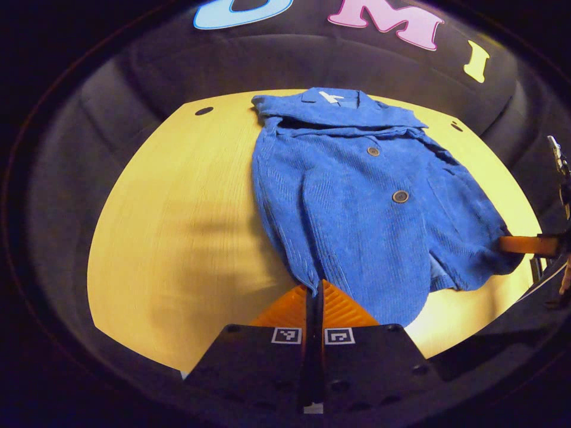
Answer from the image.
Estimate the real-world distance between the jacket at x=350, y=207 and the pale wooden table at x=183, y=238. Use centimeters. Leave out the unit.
22.1
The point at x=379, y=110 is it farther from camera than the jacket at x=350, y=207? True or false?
True.
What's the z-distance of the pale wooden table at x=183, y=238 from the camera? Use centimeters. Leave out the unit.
22.7
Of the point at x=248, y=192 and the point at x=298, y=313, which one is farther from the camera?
point at x=248, y=192
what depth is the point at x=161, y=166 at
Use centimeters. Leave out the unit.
32.1
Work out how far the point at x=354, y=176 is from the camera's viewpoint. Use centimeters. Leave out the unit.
25.3
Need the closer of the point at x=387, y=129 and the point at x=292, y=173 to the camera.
point at x=292, y=173
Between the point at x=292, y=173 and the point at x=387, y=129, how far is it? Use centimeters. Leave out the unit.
23.8
